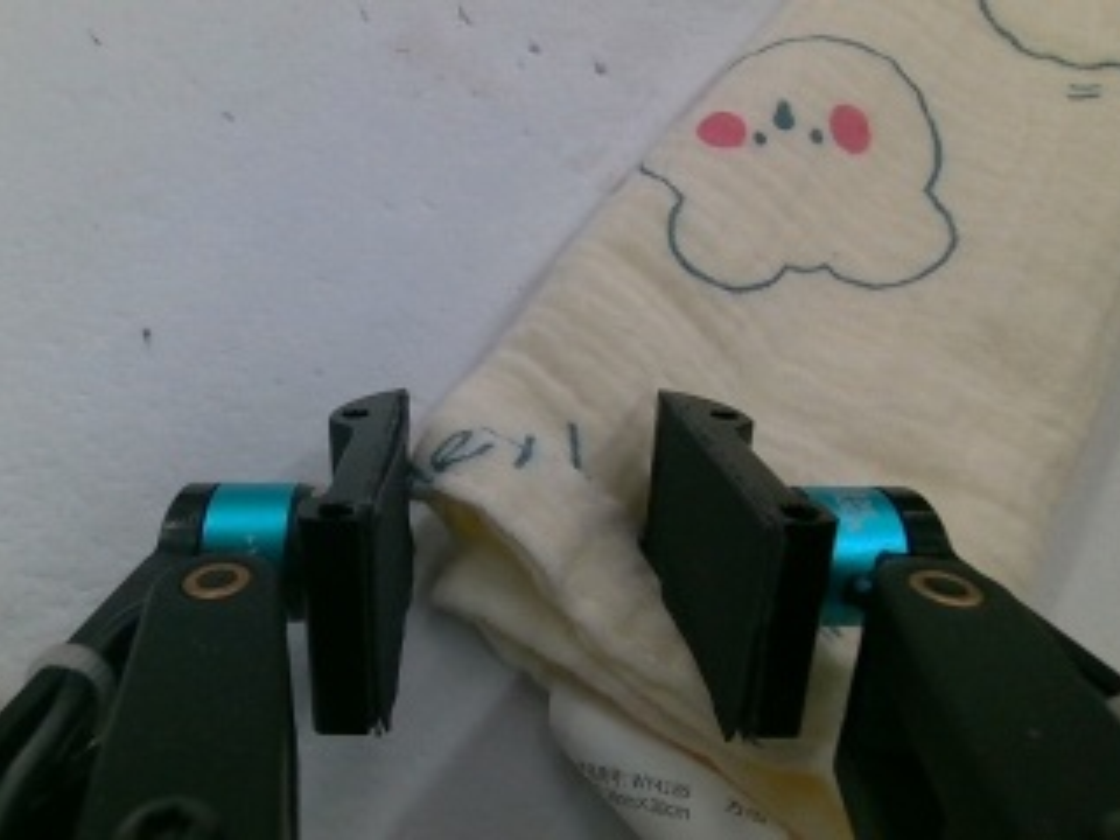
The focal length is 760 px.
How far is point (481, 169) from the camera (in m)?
0.141
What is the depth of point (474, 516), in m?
0.093
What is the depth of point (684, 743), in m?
0.084
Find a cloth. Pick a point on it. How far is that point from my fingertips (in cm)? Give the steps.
Where the fingertips would meet: at (523, 470), depth ≈ 11.4 cm
Cloth: at (859, 267), depth ≈ 13.2 cm
Forward = object depth - fingertip depth = 13.2 - 11.4 = 1.8 cm
Right of the fingertips ≈ 6.0 cm
Down from the fingertips ≈ -3.4 cm
Distance = √(forward² + right² + down²) = √(1.8² + 6.0² + (-3.4)²) = 7.1 cm
